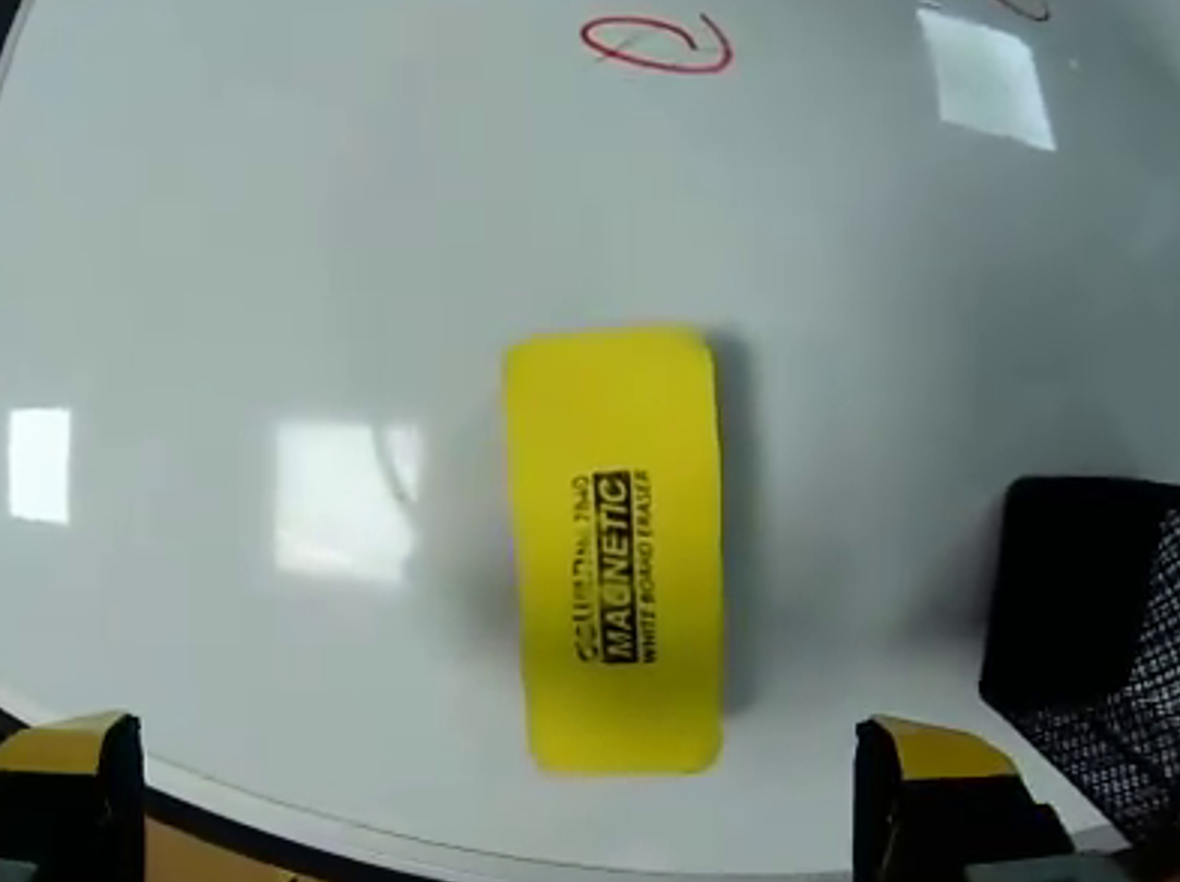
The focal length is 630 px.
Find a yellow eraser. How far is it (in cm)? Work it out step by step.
Position in the image: (614, 409)
Endpoints: (518, 556), (719, 547)
Apparent size = √((719 − 518)² + (556 − 547)²) = 201 px
Real size ≈ 4.7 cm
Distance from the camera = focal length × real size / apparent size = 630 × 4.7 / 201 = 14.7 cm
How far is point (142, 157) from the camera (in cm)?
20.1
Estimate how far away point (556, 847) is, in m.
0.175
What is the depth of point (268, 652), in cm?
19.4
